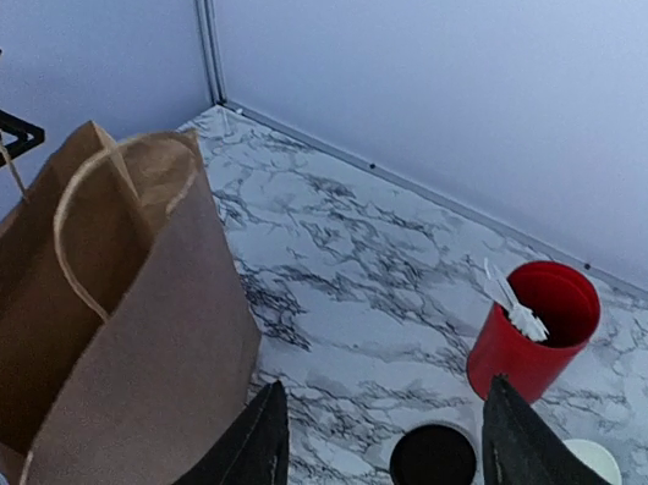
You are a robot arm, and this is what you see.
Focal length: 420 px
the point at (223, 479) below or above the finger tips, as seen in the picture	below
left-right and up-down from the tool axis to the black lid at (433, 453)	5.2 centimeters to the right; 31.3 centimeters down
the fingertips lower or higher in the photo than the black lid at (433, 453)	higher
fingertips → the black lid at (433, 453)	35.1 centimeters
